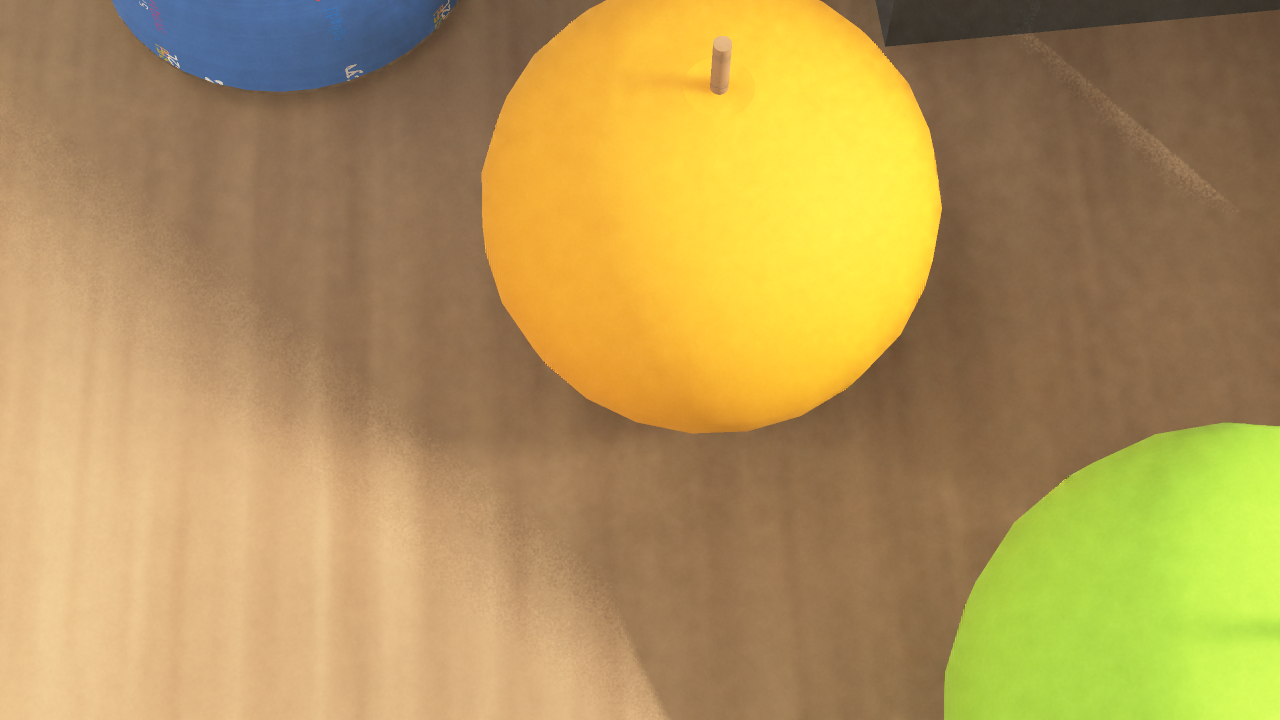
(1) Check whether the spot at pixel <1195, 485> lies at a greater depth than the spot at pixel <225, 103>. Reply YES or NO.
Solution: NO.
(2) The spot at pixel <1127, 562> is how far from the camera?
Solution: 247 mm.
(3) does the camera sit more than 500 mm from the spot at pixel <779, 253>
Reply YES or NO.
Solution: NO.
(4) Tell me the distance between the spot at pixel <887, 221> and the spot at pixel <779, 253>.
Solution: 18 mm.
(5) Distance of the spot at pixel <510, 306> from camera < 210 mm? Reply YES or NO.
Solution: NO.
